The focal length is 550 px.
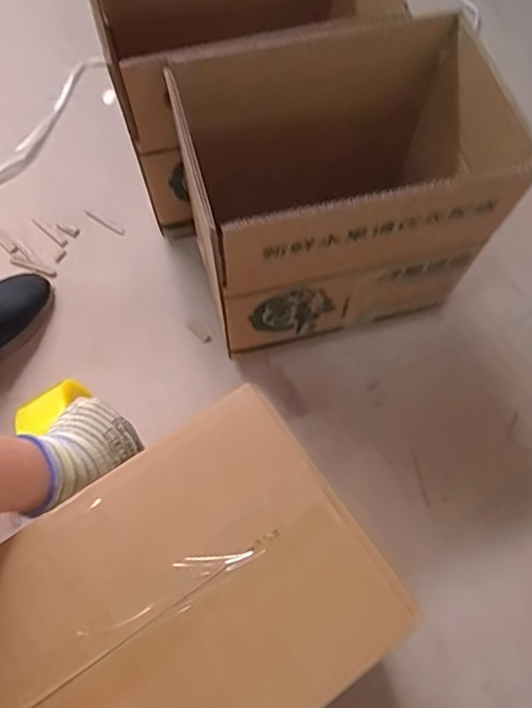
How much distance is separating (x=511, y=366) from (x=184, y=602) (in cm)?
58.5

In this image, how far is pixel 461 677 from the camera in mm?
646

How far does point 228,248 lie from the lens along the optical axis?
47.0 centimetres

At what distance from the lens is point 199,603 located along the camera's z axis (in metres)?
0.355

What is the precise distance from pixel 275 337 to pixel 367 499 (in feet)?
0.757

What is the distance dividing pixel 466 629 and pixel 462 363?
32.9cm

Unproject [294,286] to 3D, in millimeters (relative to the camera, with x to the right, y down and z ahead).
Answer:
(30, -70, 571)

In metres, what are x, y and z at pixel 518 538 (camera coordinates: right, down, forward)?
(0.309, 0.226, 0.671)

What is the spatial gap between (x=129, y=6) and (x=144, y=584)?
2.084ft

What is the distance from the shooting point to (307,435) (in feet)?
2.341

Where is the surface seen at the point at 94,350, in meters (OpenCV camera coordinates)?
(-0.240, -0.006, 0.770)

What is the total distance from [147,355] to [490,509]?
1.577 ft

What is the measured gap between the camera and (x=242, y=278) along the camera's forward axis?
0.530 meters

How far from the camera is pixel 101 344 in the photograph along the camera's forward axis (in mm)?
771

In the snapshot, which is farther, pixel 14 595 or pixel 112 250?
pixel 112 250

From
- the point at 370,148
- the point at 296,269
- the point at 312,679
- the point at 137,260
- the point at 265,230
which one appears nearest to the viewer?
the point at 312,679

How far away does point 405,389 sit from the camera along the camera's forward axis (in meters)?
0.719

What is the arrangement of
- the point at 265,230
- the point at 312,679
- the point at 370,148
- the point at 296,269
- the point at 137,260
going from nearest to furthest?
the point at 312,679
the point at 265,230
the point at 296,269
the point at 370,148
the point at 137,260

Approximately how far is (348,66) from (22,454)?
478 millimetres

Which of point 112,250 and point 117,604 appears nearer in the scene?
point 117,604

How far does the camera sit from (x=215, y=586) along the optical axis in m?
0.358

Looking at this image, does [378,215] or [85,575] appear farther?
[378,215]

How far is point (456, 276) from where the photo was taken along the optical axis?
65.6 centimetres
